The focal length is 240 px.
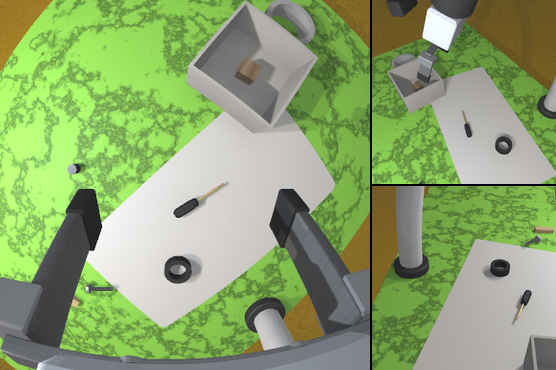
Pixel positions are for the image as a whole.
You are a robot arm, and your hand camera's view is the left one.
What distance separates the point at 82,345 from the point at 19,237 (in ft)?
1.016

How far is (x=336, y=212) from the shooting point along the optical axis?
1.376 ft

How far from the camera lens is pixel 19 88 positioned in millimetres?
365

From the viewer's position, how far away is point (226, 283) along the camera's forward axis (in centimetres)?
43.2

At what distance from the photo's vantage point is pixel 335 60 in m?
0.374

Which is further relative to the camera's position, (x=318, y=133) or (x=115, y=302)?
(x=115, y=302)

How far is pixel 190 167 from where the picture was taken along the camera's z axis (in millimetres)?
397

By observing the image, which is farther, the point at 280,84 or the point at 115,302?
the point at 115,302

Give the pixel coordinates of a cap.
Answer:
[73, 169]

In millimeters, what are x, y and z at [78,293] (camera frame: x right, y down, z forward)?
(-224, 232, 431)

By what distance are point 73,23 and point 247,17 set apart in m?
0.324

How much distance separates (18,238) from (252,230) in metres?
0.481

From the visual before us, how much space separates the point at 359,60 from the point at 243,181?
0.397 metres

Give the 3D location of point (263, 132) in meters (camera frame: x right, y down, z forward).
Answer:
(0.138, -0.091, 0.392)

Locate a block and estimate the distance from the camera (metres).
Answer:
[248, 71], 0.344 metres

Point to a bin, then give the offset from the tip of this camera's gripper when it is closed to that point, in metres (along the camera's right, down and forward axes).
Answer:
[263,50], offset (0.144, -0.255, 0.254)

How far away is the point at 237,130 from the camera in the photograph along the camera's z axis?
390 mm

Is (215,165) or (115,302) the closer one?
(215,165)

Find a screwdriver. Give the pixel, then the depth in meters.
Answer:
(191, 204), 0.390 meters

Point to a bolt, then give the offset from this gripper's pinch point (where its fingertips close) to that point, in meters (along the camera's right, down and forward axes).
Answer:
(96,288), offset (-0.175, 0.195, 0.303)

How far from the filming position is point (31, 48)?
353 mm

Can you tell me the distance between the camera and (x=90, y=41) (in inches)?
14.12
